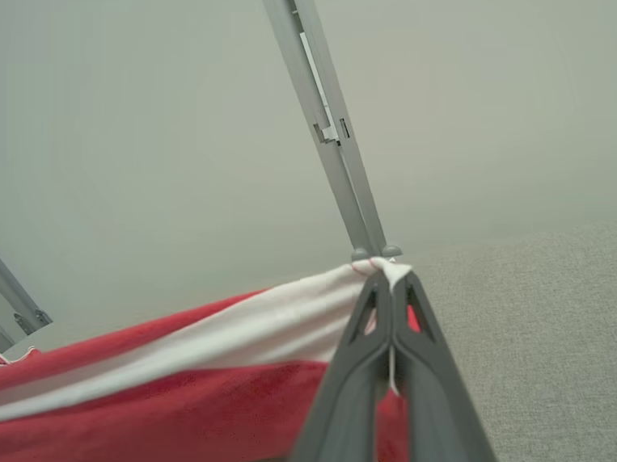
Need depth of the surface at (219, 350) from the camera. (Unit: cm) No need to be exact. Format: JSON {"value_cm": 14}
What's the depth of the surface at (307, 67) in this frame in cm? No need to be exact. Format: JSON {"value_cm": 70}
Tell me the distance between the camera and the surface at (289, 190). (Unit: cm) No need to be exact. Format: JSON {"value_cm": 82}
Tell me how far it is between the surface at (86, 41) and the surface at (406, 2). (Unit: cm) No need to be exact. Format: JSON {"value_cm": 59}
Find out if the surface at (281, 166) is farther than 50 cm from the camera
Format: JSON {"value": true}
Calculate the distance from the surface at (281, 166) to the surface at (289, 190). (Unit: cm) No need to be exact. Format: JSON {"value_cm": 5}
